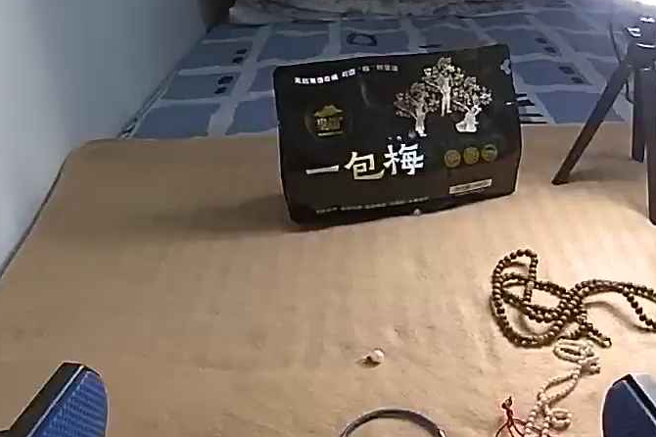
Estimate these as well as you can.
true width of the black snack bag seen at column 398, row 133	15.2 centimetres
